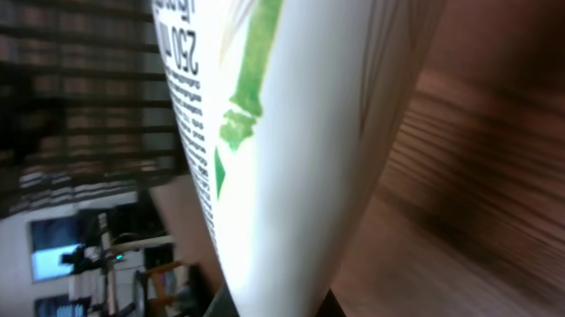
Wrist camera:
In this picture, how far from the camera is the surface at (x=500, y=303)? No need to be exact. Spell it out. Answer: One hundred fifty-eight millimetres.
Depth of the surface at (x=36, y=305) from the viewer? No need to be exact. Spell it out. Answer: Two thousand five hundred thirty-four millimetres.
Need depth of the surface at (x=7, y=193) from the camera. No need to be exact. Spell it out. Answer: Three hundred forty-four millimetres.
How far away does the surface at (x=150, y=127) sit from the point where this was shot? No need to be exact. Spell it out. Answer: Four hundred forty-one millimetres.
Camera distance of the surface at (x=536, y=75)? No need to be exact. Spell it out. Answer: One hundred forty-five millimetres.
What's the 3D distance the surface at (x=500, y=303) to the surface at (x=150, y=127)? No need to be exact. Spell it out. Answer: Four hundred twenty-one millimetres.
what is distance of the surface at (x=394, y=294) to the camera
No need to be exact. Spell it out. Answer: Two hundred ten millimetres.
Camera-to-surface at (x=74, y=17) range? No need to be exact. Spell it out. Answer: Three hundred forty-nine millimetres.
